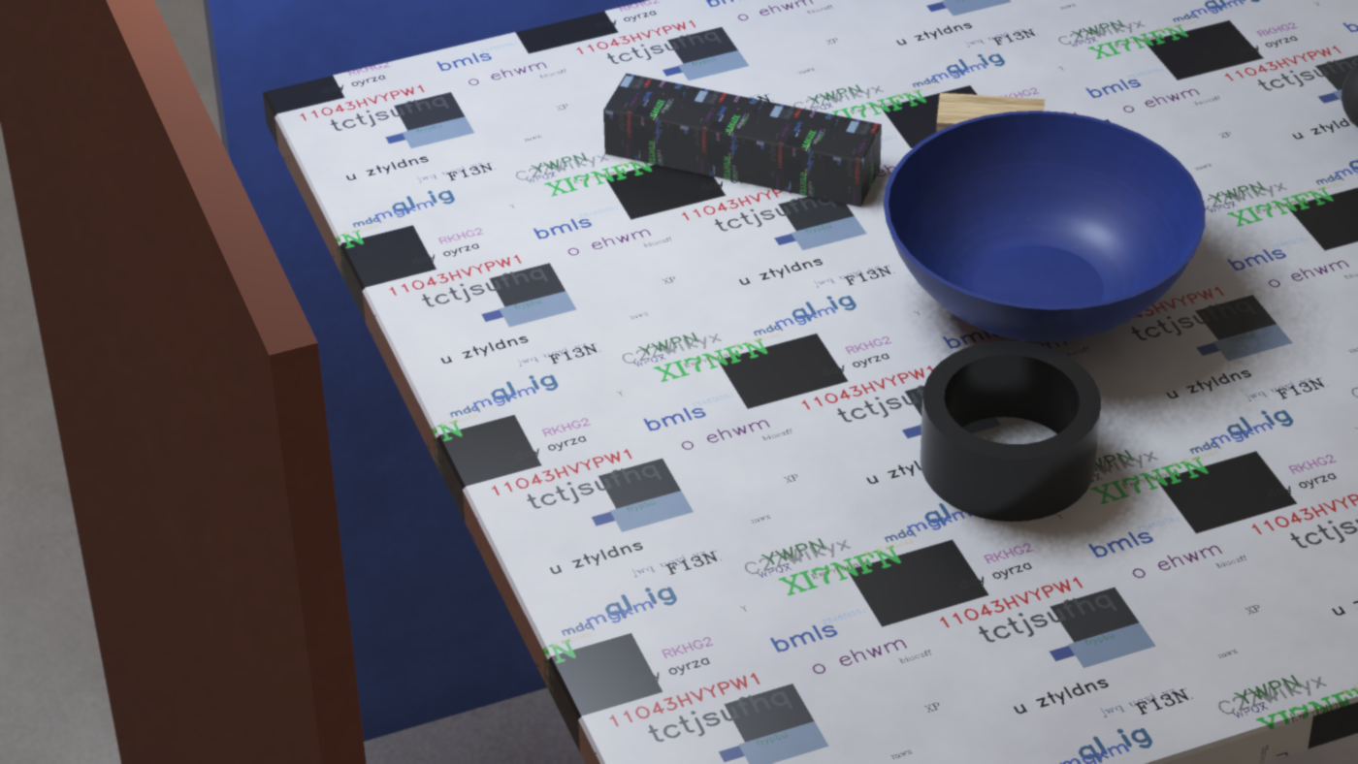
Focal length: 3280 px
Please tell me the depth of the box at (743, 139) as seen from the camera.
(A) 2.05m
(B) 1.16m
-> A
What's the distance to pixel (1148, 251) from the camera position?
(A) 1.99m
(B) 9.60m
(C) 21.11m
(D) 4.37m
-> A
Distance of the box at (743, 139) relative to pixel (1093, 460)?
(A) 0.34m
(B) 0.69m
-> A
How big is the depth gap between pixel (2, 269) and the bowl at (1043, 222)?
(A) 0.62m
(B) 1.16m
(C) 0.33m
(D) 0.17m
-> B
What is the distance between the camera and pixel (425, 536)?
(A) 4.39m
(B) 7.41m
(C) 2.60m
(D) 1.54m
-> C
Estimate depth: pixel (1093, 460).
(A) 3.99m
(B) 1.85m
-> B
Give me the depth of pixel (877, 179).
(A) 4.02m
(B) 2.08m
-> B
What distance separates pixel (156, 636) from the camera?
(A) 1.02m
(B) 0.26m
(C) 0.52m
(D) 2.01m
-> D
